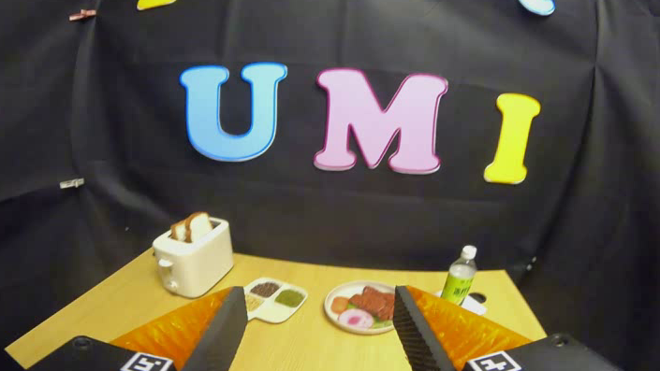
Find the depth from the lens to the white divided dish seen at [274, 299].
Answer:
Approximately 71 cm.
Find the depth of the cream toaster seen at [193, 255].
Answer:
Approximately 67 cm.
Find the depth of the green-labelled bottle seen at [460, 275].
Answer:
Approximately 59 cm.
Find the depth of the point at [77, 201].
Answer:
Approximately 94 cm.
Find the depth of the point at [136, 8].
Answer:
Approximately 74 cm.
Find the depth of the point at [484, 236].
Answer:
Approximately 92 cm.
